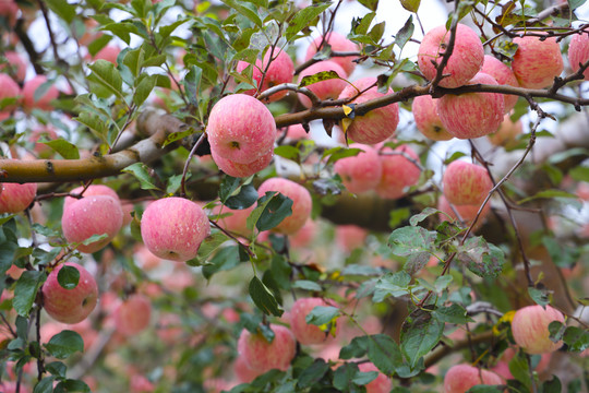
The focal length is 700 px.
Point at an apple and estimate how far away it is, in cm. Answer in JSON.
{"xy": [241, 129], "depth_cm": 78.7}
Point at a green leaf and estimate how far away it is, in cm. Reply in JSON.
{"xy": [420, 335], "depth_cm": 78.2}
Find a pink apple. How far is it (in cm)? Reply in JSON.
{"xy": [175, 228], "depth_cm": 82.6}
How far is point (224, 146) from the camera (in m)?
0.814
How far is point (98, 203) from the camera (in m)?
0.938
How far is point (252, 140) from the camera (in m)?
0.801
